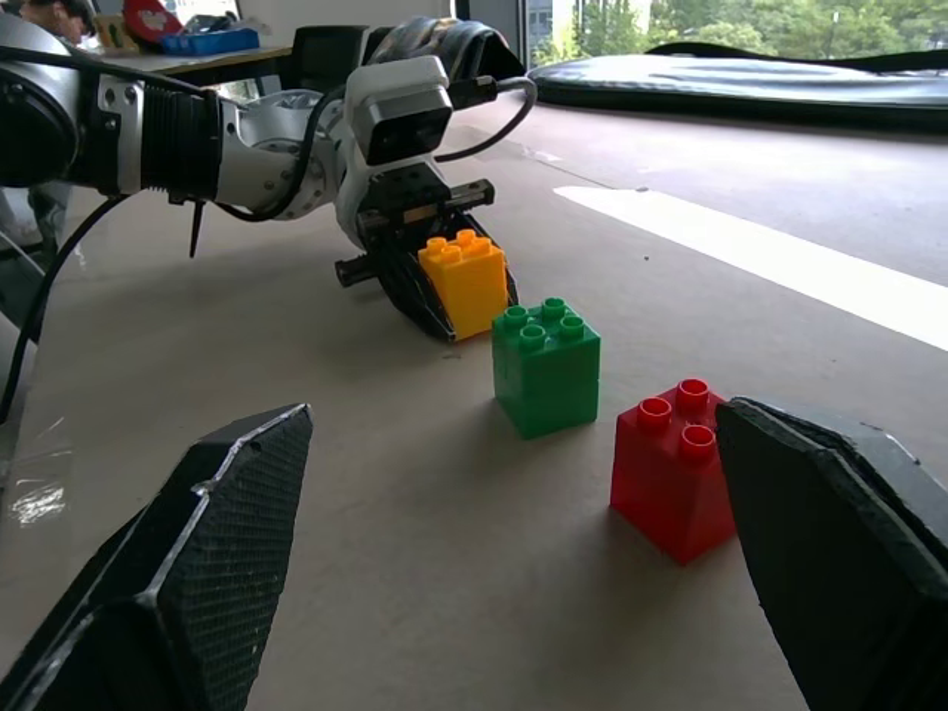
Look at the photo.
In the depth comparison of the red cube at pixel 670,488 and the green cube at pixel 544,347, the closer one is the red cube.
The real-world width of the green cube at pixel 544,347 is close to 4.1 centimeters.
